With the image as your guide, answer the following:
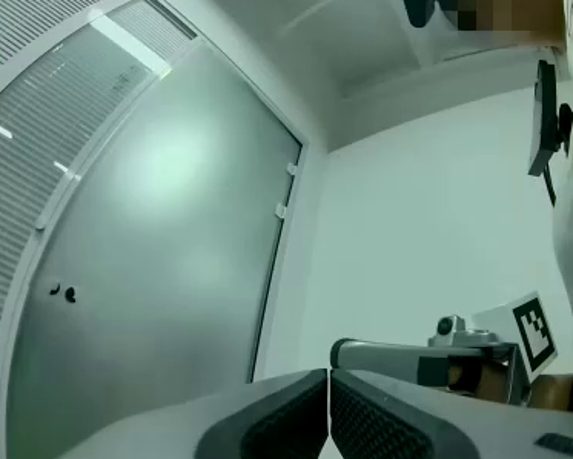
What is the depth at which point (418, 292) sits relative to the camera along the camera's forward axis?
32.41 inches

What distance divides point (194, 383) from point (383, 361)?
85.6cm

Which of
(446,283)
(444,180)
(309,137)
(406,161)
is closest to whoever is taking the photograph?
(446,283)

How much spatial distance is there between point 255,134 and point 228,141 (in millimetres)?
202

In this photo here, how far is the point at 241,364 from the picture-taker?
34.09 inches

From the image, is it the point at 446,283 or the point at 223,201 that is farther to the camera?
the point at 223,201

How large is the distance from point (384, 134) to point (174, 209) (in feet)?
4.38

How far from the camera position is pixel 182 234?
2.745ft

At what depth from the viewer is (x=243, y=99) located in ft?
3.94

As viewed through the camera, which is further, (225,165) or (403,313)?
(225,165)

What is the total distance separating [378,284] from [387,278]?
0.05 metres

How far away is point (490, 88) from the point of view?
126.9 cm

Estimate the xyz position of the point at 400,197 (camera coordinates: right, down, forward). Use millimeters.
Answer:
(582, -180, 1114)

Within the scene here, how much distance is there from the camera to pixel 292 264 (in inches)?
46.47

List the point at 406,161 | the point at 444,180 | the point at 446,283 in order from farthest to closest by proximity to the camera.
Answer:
the point at 406,161 > the point at 444,180 > the point at 446,283

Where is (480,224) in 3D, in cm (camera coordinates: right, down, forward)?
(79.2, -4.1, 76.4)

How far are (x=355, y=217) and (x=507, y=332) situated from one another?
1.18 metres

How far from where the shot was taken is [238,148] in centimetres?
112.0

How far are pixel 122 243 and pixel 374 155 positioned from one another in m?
1.39

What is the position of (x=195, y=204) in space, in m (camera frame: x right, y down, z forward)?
(-0.352, -0.099, 0.903)

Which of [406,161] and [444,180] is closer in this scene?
[444,180]

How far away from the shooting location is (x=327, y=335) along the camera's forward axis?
101.0 centimetres

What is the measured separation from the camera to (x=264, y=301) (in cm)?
103.3
